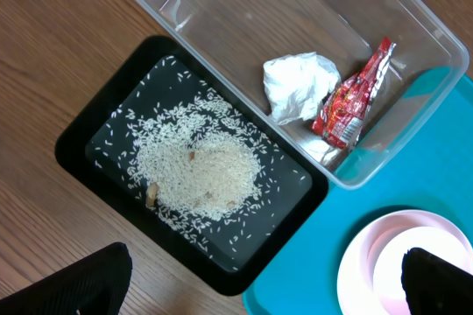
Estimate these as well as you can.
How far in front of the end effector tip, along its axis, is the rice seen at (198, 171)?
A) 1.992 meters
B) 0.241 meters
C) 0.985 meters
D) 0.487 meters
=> B
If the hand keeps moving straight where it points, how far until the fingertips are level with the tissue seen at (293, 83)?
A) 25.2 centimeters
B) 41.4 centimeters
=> A
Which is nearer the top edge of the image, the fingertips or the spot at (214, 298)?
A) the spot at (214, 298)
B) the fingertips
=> B
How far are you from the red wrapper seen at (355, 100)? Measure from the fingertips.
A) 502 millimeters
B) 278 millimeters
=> B
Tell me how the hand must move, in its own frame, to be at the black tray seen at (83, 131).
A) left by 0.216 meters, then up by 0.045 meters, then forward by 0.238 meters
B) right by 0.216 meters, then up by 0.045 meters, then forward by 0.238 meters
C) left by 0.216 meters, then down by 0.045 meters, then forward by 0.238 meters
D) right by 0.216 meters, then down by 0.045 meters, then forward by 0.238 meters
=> C
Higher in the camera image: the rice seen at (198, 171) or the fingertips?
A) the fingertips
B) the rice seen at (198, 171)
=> B
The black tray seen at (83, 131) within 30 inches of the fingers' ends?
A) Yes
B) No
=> A
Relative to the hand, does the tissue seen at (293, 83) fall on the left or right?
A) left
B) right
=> B
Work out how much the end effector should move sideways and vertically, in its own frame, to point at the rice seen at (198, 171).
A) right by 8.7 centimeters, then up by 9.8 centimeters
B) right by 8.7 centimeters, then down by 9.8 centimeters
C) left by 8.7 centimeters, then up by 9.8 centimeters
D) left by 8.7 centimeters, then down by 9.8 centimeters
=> D
